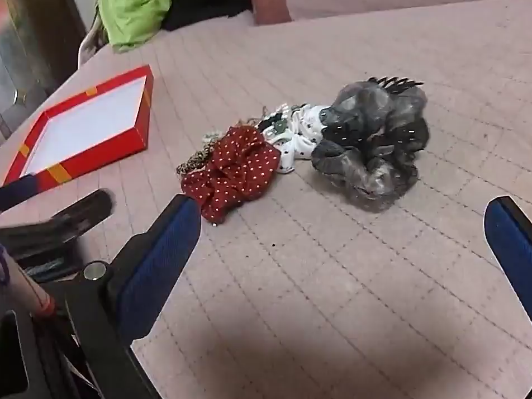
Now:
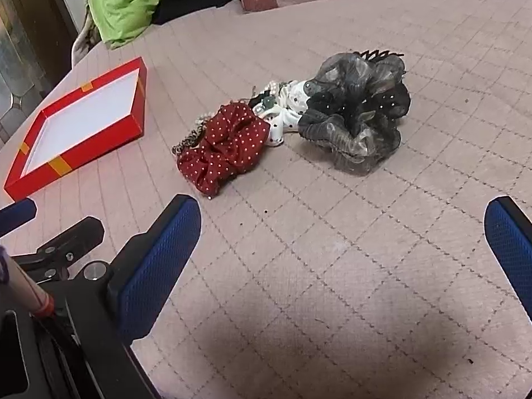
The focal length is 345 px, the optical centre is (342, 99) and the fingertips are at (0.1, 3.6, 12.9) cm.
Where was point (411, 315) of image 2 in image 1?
[422, 363]
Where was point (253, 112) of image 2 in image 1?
[263, 136]
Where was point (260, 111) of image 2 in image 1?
[270, 135]
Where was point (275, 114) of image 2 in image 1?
[286, 139]
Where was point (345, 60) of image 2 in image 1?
[364, 90]
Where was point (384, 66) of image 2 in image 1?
[405, 99]
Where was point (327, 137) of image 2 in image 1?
[342, 171]
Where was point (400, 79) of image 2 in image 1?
[421, 113]
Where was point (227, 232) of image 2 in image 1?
[231, 263]
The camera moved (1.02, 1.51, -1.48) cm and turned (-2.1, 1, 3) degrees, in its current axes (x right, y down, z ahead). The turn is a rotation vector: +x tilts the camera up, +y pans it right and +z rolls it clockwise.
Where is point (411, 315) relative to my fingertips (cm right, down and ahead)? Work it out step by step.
Match in image 1: (422, 363)
Lens distortion: too large to triangulate
Depth ≈ 17.1 cm
Right of the camera ≈ 4.0 cm
Down from the camera ≈ 12.7 cm
Offset = (right, down, depth) - fingertips = (4.0, 12.7, 17.1) - (0.1, 3.6, 12.9) = (3.9, 9.1, 4.2) cm
If I closed now, would that point be between the fingertips? no
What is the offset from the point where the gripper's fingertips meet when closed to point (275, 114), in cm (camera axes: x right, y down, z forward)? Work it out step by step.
Match in image 1: (286, 139)
Lens distortion: too large to triangulate
Depth ≈ 34.8 cm
Right of the camera ≈ -6.9 cm
Down from the camera ≈ 1.6 cm
Offset = (right, down, depth) - fingertips = (-6.9, 1.6, 34.8) - (0.1, 3.6, 12.9) = (-7.0, -2.0, 21.9) cm
If I closed now, would that point be between the fingertips? no
